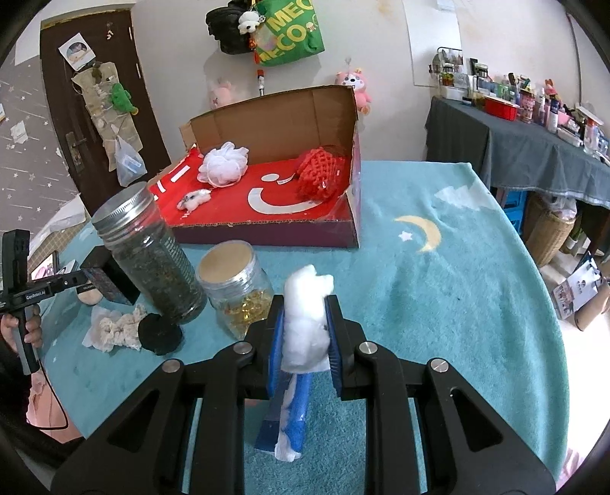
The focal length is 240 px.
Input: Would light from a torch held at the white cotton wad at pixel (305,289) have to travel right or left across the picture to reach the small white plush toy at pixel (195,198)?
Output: left
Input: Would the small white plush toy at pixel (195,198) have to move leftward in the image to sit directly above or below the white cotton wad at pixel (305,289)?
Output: no
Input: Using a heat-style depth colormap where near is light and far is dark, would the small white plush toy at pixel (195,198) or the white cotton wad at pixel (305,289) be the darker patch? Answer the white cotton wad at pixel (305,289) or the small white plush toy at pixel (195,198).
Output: the small white plush toy
